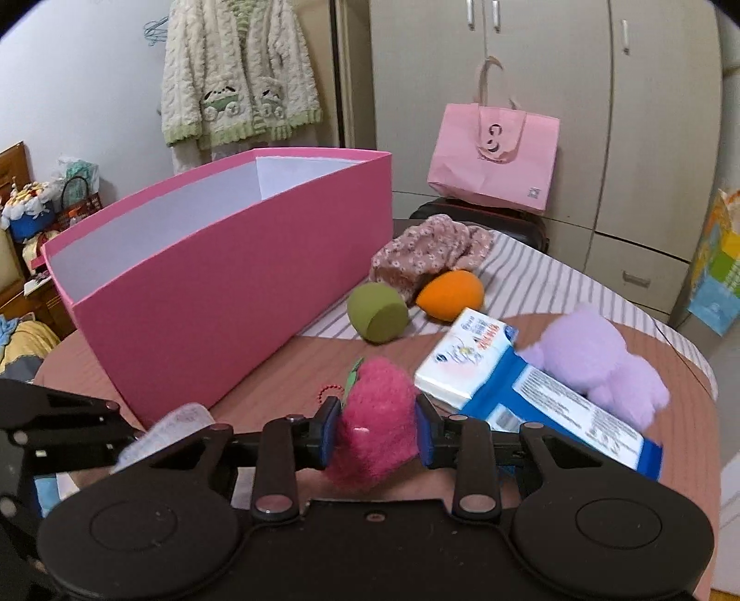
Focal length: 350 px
**Question:** If the lilac plush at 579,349 were packed so it is in the same image column as the green egg-shaped sponge, would that mean pushing it right? Format: JSON
**Answer:** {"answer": "no"}

**Question:** If the camera image is displayed rotated a half-turn, which side, left or right, would the green egg-shaped sponge be on relative to the lilac plush? Format: JSON
**Answer:** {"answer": "right"}

**Question:** Suppose a camera move to centre the pink cardboard box at 188,280 is too large. Which side of centre will the pink cardboard box at 188,280 end up on, right or left? Format: JSON
**Answer:** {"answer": "right"}

